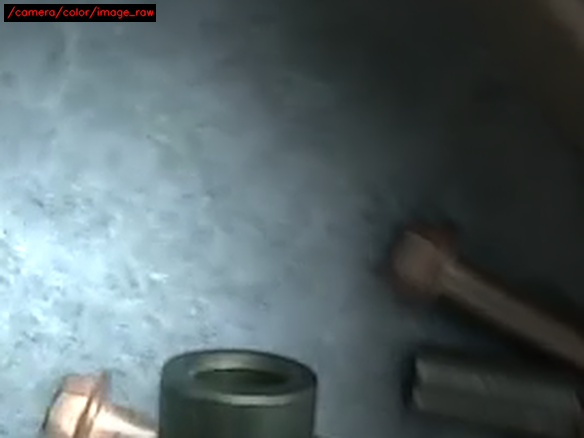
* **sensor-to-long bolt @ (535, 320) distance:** 0.200 m
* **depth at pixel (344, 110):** 0.203 m
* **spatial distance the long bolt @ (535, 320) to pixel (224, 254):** 0.067 m
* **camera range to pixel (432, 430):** 0.213 m
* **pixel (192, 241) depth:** 0.207 m
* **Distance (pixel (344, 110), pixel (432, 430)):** 0.073 m
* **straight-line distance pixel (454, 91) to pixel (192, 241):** 0.063 m
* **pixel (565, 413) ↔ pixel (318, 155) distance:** 0.074 m
